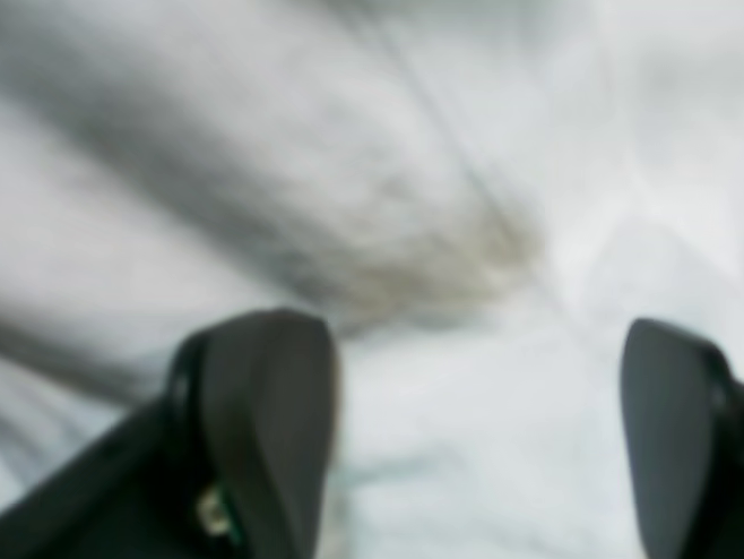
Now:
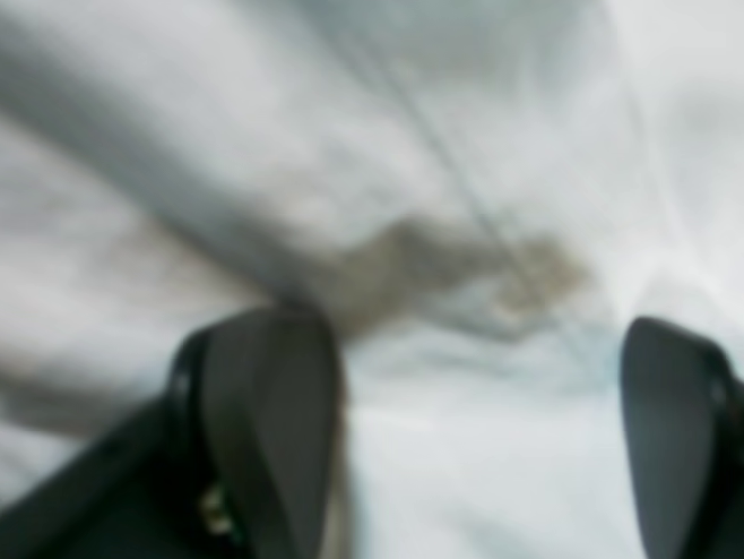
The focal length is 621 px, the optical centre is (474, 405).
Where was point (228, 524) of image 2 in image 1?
on the gripper
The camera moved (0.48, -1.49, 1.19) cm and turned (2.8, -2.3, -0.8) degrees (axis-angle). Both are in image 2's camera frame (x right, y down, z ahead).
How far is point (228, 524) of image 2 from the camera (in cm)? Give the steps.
In image 1: it moves with the camera, so can't triangulate
Depth ≈ 8.6 cm
